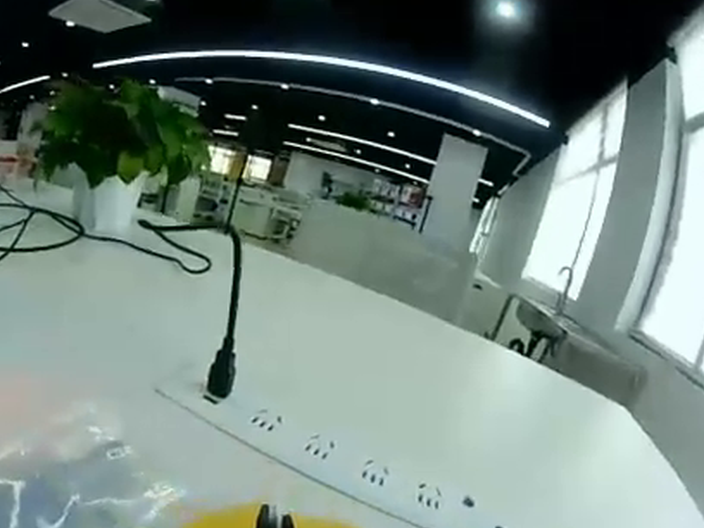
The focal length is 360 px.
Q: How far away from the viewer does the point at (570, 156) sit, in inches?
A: 130.7 in
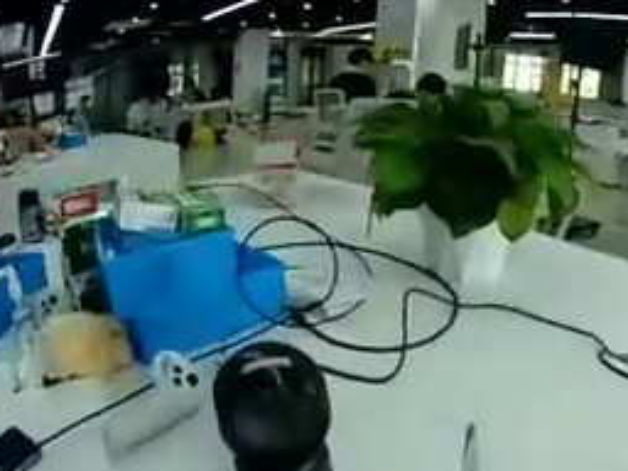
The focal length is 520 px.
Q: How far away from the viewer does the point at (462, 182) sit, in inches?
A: 27.0 in
